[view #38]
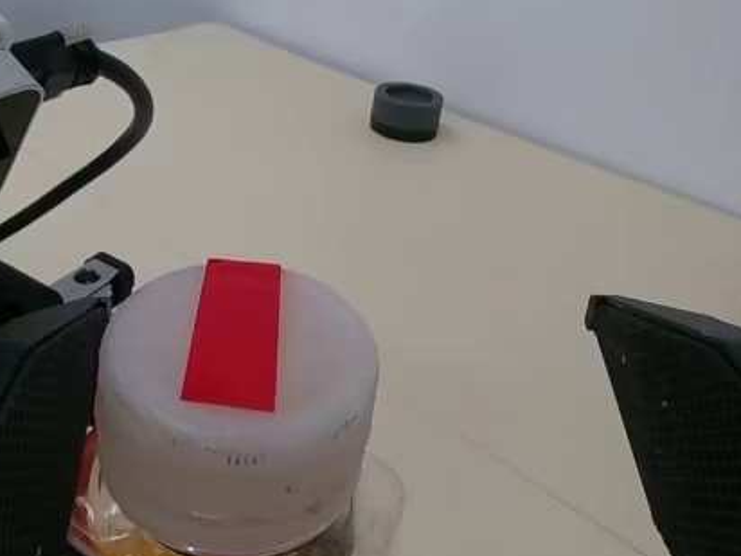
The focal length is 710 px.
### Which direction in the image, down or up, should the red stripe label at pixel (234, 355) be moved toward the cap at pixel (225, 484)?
Down

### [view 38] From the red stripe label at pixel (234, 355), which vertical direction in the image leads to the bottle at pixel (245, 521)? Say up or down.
Down

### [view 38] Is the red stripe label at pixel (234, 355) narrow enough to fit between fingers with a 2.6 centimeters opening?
Yes

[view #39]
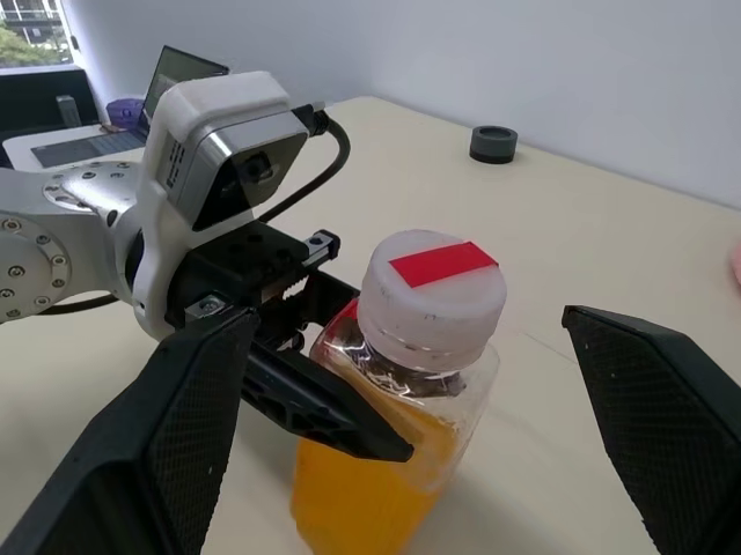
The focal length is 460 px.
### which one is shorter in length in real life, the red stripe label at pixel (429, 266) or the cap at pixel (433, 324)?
The red stripe label

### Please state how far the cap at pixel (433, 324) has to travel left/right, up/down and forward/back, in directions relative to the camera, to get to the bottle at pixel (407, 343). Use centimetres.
0.6 centimeters to the left, 0.6 centimeters down, 0.7 centimeters forward

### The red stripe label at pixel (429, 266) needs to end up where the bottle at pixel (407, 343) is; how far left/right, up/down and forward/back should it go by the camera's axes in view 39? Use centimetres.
0.6 centimeters to the left, 2.1 centimeters down, 0.4 centimeters back

